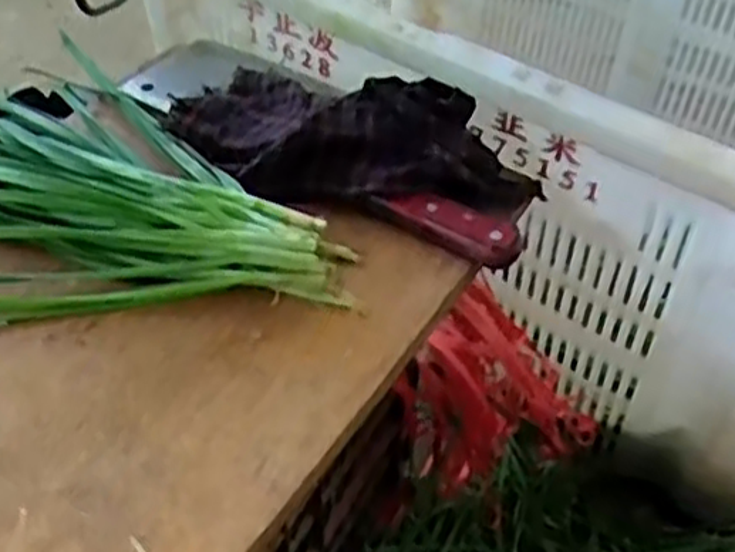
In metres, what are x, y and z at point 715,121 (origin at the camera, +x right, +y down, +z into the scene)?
(0.412, -0.183, 1.059)

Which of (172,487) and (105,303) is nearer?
(172,487)

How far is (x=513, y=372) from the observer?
0.553 m

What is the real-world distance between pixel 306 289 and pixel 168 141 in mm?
155

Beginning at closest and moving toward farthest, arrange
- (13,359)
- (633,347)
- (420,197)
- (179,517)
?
(179,517), (13,359), (420,197), (633,347)

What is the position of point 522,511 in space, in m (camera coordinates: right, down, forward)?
(0.125, 0.190, 0.717)

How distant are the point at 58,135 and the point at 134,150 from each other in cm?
6.2

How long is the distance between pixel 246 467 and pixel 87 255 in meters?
0.169

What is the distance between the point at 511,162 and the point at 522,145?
2.4 centimetres

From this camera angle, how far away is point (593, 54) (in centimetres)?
113.0

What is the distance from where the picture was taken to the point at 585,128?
0.509 meters

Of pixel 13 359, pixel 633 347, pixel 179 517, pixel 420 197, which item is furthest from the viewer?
pixel 633 347

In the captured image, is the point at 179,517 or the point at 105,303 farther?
the point at 105,303

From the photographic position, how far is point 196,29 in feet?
2.472

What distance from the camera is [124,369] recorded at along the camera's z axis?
469 millimetres

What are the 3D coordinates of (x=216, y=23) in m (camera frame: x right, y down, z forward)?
(-0.125, -0.210, 0.733)

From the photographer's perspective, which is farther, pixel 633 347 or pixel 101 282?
pixel 633 347

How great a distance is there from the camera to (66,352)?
0.476 meters

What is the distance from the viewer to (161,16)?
2.500ft

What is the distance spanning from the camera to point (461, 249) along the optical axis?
51.9cm

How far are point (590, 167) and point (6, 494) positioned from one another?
370mm

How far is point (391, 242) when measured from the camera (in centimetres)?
52.9

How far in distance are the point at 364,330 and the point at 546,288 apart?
201mm
